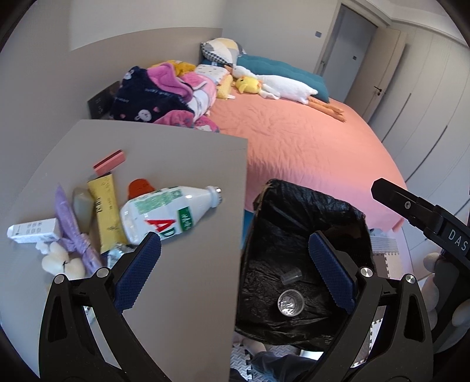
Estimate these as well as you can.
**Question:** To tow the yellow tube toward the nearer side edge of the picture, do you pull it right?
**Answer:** no

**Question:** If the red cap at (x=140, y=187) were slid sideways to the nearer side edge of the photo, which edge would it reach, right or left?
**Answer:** left

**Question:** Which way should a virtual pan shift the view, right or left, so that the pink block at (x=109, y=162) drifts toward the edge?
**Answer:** right

